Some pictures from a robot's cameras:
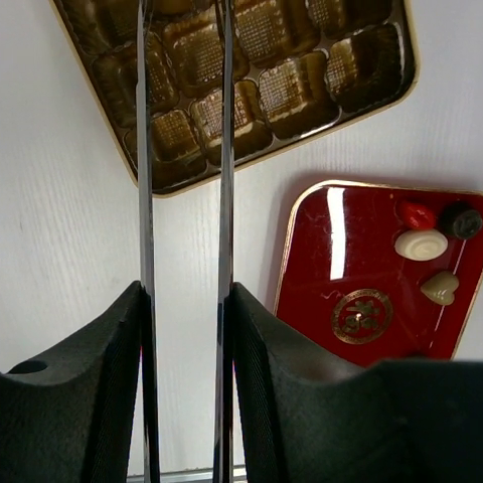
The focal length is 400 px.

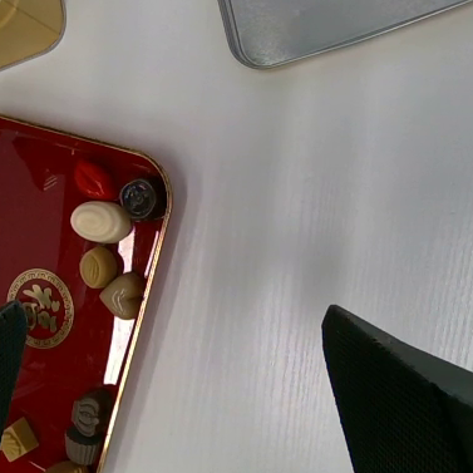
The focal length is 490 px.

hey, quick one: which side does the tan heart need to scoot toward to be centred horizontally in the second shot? right
